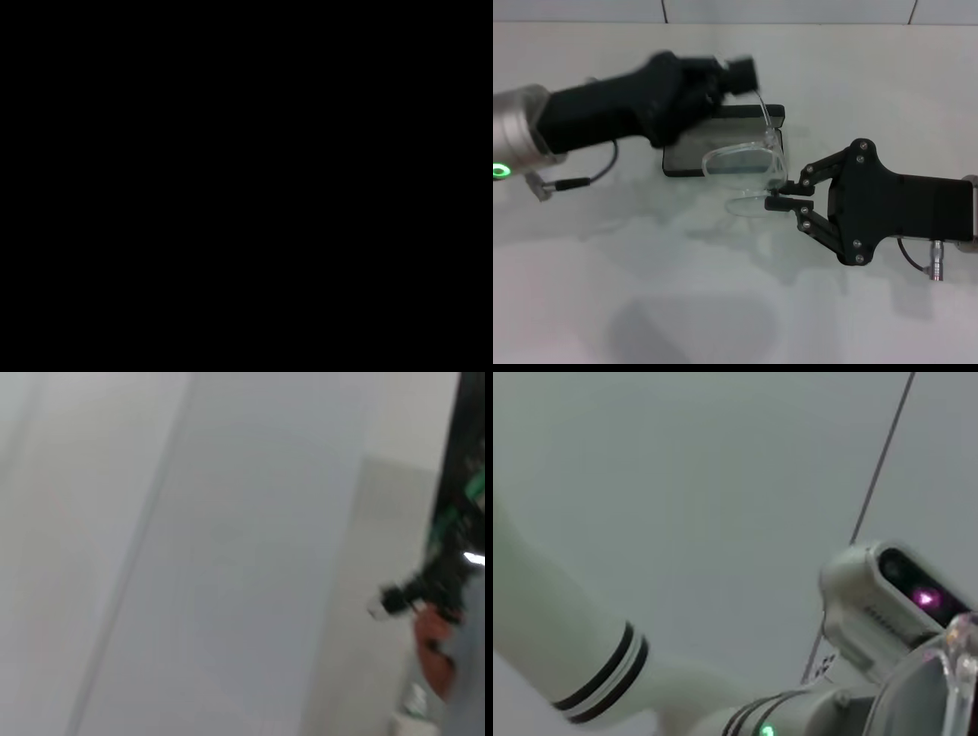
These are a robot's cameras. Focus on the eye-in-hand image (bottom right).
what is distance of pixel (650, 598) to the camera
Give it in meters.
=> Approximately 0.771 m.
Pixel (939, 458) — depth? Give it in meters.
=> Approximately 0.803 m.
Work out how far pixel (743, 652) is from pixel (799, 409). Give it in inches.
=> Approximately 8.5 in.
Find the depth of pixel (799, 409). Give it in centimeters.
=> Approximately 79.6 cm.
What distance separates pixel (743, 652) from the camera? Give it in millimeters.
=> Approximately 775 mm.
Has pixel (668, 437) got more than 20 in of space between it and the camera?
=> Yes.
